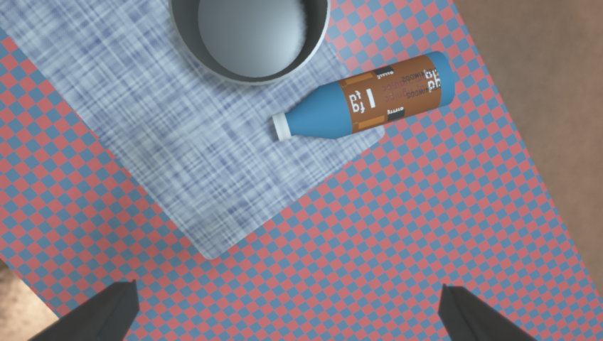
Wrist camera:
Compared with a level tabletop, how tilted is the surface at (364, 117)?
25°
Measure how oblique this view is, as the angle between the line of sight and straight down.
14°
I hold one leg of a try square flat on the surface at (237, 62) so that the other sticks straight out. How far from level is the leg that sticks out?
90°
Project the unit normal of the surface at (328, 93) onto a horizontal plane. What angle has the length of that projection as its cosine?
44°
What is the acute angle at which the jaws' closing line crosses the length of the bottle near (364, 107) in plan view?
18°
